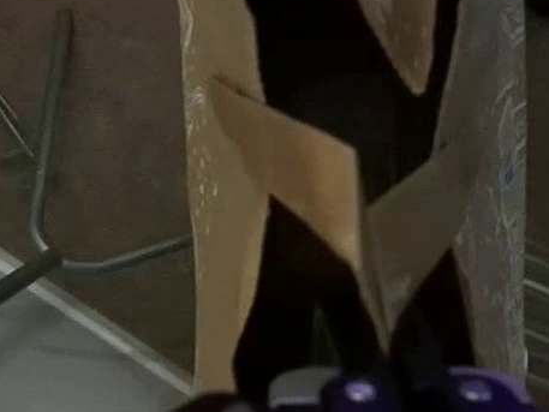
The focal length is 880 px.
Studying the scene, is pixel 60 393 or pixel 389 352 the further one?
pixel 60 393

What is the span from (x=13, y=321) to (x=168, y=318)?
1.084ft

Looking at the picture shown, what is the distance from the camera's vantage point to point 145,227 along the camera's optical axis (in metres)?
1.700

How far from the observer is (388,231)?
15.4cm

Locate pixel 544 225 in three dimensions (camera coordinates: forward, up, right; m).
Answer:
(1.676, -0.038, 0.499)

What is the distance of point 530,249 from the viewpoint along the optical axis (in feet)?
5.517

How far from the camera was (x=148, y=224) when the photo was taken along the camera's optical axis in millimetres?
1699

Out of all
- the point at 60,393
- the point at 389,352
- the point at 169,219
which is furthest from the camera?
the point at 169,219

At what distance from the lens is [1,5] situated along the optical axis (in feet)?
5.490

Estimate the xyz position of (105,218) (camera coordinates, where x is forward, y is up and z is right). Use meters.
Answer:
(1.701, -0.024, -0.331)

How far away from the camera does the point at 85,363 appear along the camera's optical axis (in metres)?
1.493

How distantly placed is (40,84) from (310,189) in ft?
5.276

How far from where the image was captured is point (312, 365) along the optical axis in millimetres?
162

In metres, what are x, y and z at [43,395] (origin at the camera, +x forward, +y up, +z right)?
(1.285, -0.285, -0.347)

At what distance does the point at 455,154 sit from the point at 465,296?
0.087ft

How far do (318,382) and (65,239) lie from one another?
162.1 centimetres

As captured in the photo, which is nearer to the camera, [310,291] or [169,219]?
[310,291]

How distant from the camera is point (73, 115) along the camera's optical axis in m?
1.685

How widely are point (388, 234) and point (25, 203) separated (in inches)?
64.29

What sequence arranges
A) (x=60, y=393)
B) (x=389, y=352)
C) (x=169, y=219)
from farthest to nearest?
1. (x=169, y=219)
2. (x=60, y=393)
3. (x=389, y=352)

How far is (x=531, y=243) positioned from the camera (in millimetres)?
1680

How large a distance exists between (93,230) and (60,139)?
18.4 cm

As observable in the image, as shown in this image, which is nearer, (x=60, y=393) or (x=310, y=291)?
(x=310, y=291)
